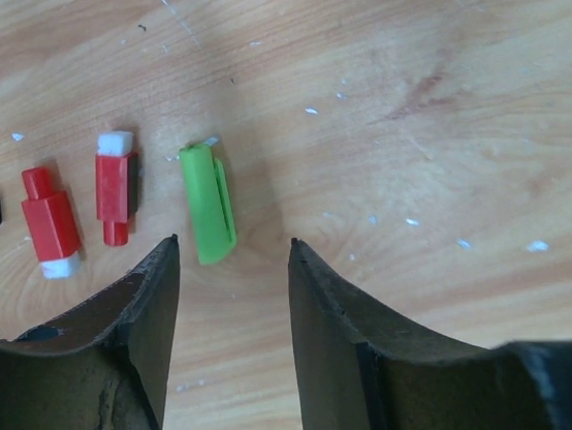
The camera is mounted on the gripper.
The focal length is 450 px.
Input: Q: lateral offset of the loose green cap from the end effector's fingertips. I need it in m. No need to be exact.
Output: 0.01 m to the left
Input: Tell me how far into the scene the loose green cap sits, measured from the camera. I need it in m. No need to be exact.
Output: 0.15 m
